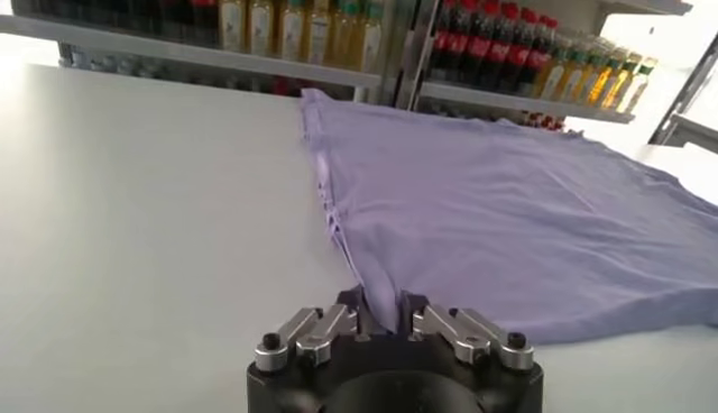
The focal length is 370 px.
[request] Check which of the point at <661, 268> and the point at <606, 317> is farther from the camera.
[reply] the point at <661, 268>
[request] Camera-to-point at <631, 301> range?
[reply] 0.284 meters
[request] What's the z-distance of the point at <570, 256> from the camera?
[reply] 0.304 meters
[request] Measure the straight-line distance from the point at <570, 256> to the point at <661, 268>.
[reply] 0.094 meters
